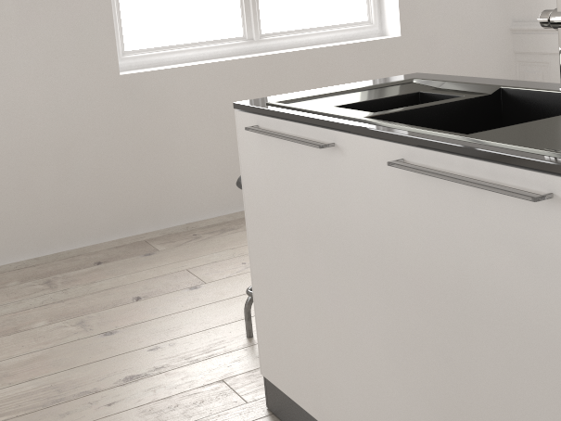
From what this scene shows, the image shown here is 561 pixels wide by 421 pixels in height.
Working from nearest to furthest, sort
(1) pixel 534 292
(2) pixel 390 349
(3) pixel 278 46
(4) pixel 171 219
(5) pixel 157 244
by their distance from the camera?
(1) pixel 534 292
(2) pixel 390 349
(5) pixel 157 244
(4) pixel 171 219
(3) pixel 278 46

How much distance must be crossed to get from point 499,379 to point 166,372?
1.45m

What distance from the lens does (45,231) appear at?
4.02 metres

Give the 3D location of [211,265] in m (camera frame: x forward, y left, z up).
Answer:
(3.67, 0.30, -0.24)

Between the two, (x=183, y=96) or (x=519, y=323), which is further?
(x=183, y=96)

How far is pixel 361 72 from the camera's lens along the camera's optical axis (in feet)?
15.5

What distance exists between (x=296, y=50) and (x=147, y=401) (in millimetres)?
2491

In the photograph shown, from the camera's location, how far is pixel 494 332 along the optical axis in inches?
58.1

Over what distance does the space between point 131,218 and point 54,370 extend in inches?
59.7

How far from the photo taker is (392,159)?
1625 millimetres

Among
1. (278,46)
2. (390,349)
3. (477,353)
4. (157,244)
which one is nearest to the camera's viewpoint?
(477,353)

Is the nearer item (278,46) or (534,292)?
(534,292)

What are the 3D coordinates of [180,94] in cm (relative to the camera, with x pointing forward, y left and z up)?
(421, 52, 60)

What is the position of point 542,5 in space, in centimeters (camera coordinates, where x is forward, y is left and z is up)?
(498, -160, 125)

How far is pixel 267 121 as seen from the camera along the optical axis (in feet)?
6.76

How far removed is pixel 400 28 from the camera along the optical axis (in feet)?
15.8

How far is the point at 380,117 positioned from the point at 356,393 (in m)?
0.63

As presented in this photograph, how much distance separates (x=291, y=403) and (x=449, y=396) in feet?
2.40

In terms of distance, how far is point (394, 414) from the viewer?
1.83 metres

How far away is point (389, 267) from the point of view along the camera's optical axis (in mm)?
1718

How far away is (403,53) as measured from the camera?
484cm

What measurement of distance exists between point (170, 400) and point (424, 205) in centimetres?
127

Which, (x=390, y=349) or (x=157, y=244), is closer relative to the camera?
(x=390, y=349)
